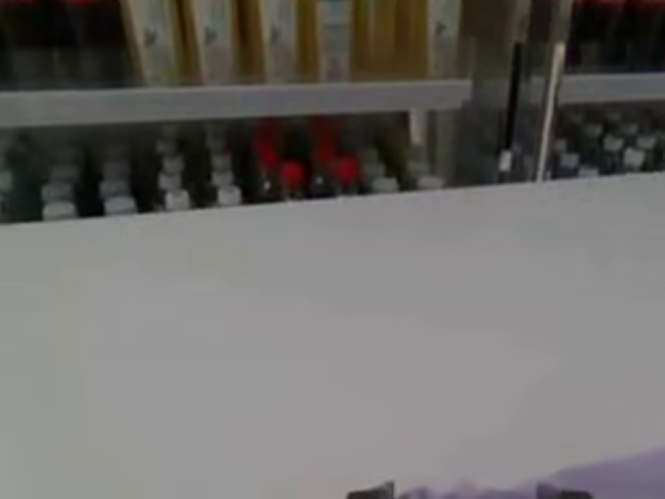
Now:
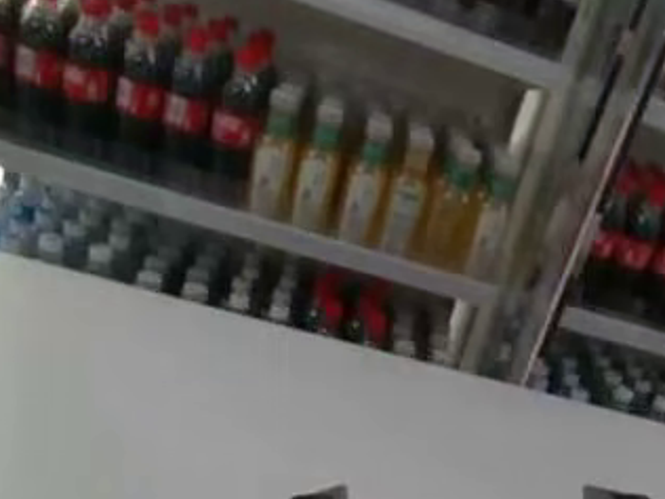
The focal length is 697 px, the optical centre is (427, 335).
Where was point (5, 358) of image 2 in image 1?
out of view
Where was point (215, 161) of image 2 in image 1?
[76, 30]
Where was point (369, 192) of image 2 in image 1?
[285, 9]
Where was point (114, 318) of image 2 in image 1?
[80, 280]
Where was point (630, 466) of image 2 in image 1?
out of view
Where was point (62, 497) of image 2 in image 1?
out of view
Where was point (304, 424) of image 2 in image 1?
[432, 332]
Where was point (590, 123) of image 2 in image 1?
out of view
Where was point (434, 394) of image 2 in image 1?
[546, 225]
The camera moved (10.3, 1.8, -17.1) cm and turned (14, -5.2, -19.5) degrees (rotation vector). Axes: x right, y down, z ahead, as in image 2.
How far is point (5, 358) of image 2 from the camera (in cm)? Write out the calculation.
Same point in image 1: out of view, so can't triangulate
Depth by eye ≈ 43.4 cm
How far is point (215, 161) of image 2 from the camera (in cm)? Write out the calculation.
Same point in image 1: (76, 30)
Lens distortion: small
Without the rotation = (76, 30) rotated by (-14, 5.2, 19.5) degrees = (256, 145)
Parallax in x = 256 - 215 = 41 px
Pixels from centre = 256 - 427 = -171 px
Depth = (focal length × move right - pixels from centre × move ahead) / parallax = (697 × 10.3 - (-171) × (-17.1)) / 41 = (7179.1 - 2924.1) / 41 = 4255 / 41 = 103.8 cm
